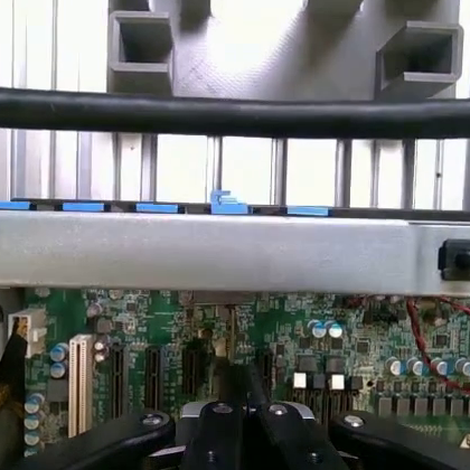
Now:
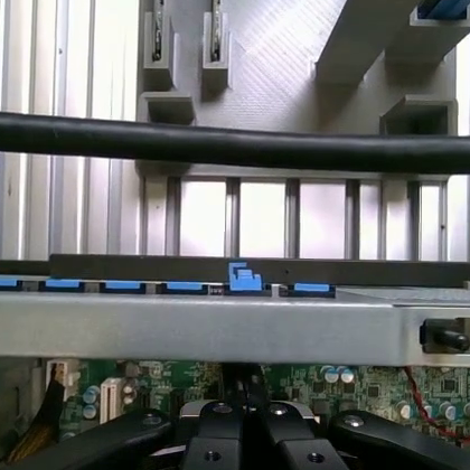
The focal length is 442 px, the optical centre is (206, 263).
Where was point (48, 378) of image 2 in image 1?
[10, 332]
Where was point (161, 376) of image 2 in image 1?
[136, 332]
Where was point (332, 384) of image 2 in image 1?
[320, 339]
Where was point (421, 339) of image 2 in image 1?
[440, 264]
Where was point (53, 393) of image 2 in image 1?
[14, 346]
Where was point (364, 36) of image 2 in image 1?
out of view
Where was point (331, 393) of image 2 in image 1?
[318, 349]
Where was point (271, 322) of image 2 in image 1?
[262, 242]
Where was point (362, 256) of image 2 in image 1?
[352, 205]
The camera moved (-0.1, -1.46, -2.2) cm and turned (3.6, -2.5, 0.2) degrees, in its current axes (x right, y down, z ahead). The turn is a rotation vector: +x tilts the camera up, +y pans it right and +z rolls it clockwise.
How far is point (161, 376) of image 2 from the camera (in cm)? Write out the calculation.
Match in image 1: (136, 332)
Lens distortion: small
With the camera's turn undone = (136, 332) rotated by (-3.6, 2.5, -0.2) degrees = (155, 360)
Shift in y = 360 - 376 = -16 px
Pixels from centre = 360 - 263 = 97 px
Depth = (focal length × move down - pixels from centre × move ahead) / shift = (442 × (-1.46) - 97 × (-2.2)) / (-16) = (-645.32 - (-213.4)) / (-16) = -431.92 / (-16) = 27.0 cm
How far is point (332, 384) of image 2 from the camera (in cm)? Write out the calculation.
Match in image 1: (320, 339)
Lens distortion: small
With the camera's turn undone = (320, 339) rotated by (-3.6, 2.5, -0.2) degrees = (343, 369)
Shift in y = 369 - 384 = -15 px
Pixels from centre = 369 - 263 = 106 px
Depth = (focal length × move down - pixels from centre × move ahead) / shift = (442 × (-1.46) - 106 × (-2.2)) / (-15) = (-645.32 - (-233.2)) / (-15) = -412.12 / (-15) = 27.5 cm
